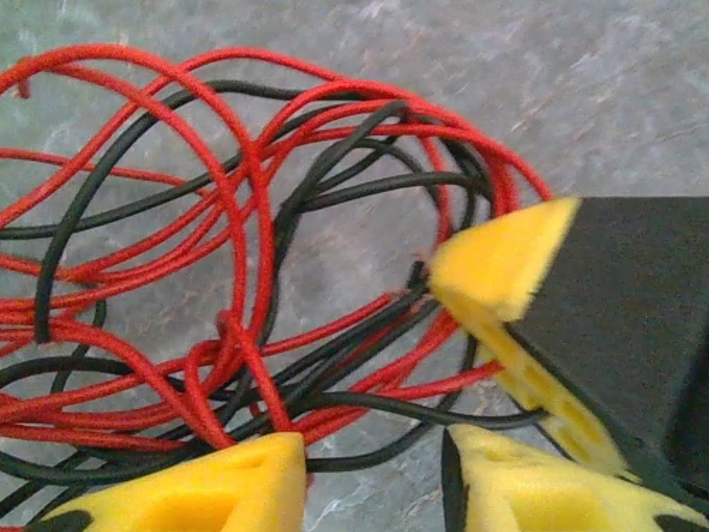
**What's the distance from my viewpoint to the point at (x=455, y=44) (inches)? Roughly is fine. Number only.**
11

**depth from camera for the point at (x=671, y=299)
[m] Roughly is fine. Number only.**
0.10

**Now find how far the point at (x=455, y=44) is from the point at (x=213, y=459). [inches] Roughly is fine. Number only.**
10

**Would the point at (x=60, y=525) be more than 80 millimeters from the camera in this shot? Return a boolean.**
False

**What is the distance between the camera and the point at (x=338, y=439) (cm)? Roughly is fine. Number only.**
21

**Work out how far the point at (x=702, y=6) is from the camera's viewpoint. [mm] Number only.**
377

